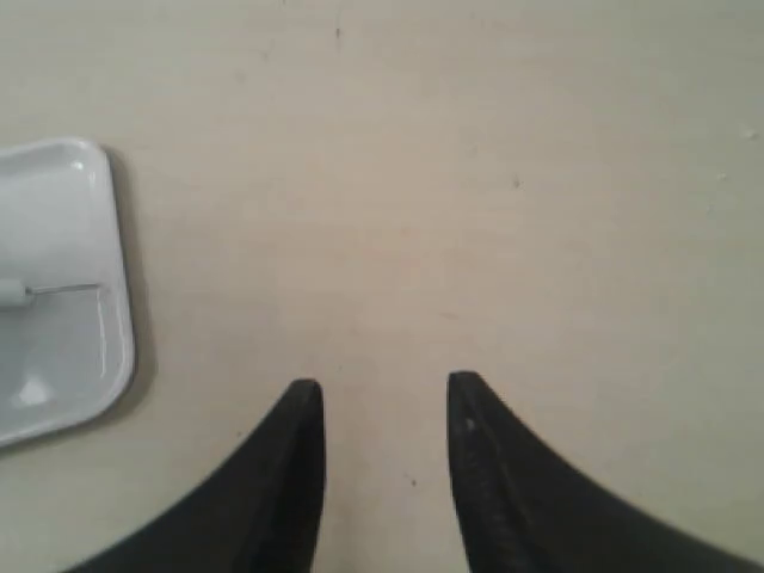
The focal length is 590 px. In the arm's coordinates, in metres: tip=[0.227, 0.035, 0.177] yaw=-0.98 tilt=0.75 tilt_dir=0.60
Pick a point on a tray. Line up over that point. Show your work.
Tray: pixel (60, 239)
Where the gripper would land: (376, 474)
Offset right in the image ≈ -0.189 m
Offset up in the image ≈ 0.131 m
Image right, in the arm's axes = (cos(yaw), sin(yaw)) = (cos(-0.98), sin(-0.98)) = (0.557, -0.830)
Image up, in the arm's axes = (-sin(yaw), cos(yaw)) = (0.830, 0.557)
Move = offset right · image right + offset up · image up = -0.189 · (0.557, -0.830) + 0.131 · (0.830, 0.557) = (0.003, 0.230) m
Target = tip + move = (0.227, 0.035) + (0.003, 0.230) = (0.230, 0.265) m
Length of the move = √(0.003² + 0.230²) = 0.230 m
Lined up before the move (within 0.02 m)? 0.230 ≥ 0.02, so no
